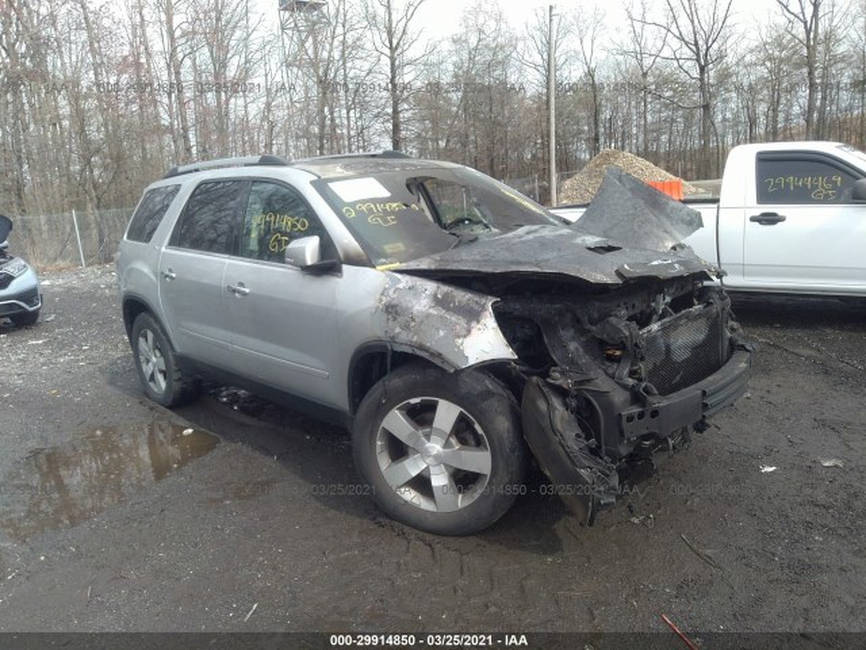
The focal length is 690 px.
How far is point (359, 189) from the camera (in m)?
4.176
